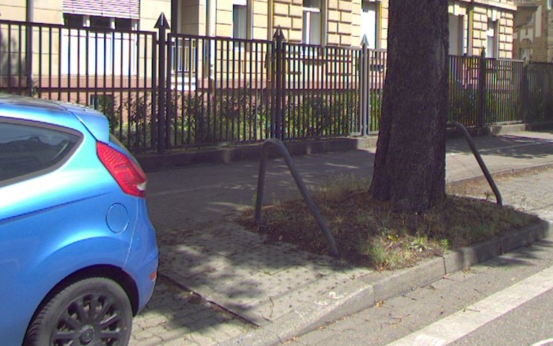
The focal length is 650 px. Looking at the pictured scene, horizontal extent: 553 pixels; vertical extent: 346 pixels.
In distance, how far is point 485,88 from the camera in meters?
16.8

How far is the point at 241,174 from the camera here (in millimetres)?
9129

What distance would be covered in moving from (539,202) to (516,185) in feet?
3.65

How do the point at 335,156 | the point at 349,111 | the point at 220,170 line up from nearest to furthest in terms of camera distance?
the point at 220,170 → the point at 335,156 → the point at 349,111

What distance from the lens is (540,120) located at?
19500mm

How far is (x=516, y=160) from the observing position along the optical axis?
11878 millimetres

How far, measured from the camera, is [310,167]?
998 centimetres

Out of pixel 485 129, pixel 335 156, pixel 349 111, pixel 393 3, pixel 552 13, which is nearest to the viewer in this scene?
pixel 393 3

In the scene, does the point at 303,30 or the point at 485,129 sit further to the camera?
the point at 303,30

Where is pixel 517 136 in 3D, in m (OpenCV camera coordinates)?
(5.89, -0.88, 16.30)

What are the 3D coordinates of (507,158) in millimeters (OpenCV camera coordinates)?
(4182, -270, 12101)

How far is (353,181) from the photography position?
795cm

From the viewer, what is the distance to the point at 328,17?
20902 millimetres

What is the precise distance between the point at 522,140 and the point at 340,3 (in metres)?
8.17

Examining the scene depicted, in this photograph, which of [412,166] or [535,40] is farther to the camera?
[535,40]

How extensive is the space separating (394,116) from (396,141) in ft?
0.82

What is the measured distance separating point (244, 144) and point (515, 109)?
33.7 feet

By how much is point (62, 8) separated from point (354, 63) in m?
6.78

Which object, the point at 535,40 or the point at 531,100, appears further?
the point at 535,40

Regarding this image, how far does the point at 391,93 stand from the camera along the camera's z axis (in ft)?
21.9

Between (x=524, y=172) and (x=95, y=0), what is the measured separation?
10.0m

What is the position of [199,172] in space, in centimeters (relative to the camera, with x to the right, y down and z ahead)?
(-110, 0, 919)

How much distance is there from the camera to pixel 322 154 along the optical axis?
38.0ft
